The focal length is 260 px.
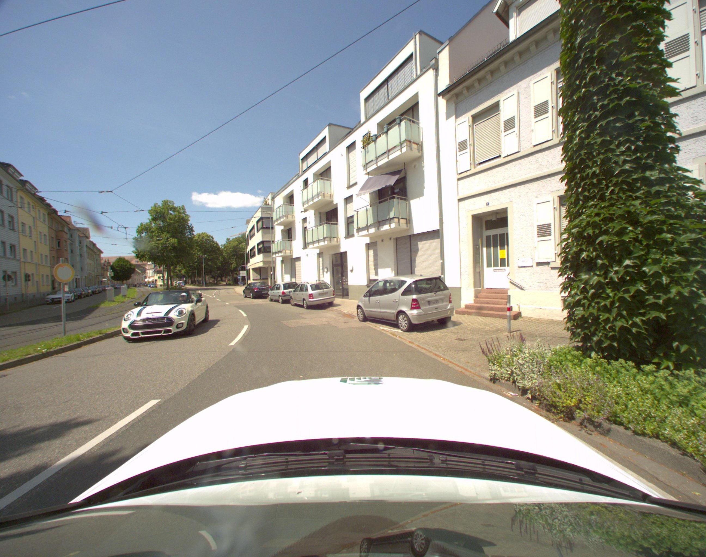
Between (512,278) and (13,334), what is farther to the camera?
(13,334)

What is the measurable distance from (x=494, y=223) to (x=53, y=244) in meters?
65.5

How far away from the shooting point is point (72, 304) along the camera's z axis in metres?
27.2

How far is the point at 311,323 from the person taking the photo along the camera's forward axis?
9256mm

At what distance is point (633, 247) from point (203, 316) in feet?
37.9

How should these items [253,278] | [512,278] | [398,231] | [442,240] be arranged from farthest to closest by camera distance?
[253,278] → [398,231] → [442,240] → [512,278]

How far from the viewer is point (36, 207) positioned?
3676cm

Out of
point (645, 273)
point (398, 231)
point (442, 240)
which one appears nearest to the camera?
point (645, 273)

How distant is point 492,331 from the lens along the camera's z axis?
6.68 m

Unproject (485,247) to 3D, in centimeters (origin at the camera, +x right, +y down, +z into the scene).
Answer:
(488, -110, 1007)

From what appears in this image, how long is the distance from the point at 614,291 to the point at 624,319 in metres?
0.32

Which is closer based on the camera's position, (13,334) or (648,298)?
(648,298)

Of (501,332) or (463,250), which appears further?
(463,250)

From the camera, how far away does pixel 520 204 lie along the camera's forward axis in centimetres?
848

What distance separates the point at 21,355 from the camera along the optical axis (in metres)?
5.91

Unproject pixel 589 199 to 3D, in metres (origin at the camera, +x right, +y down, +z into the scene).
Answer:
(2.79, -0.92, 3.18)

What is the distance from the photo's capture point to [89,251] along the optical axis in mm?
78109

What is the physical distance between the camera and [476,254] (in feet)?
32.8

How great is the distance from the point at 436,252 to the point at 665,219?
8.56 metres

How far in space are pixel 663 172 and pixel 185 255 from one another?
2424 inches

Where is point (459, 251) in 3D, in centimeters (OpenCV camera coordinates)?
(394, -96, 1025)

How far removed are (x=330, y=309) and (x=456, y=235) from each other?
7041mm

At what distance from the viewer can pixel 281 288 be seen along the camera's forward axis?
59.4ft
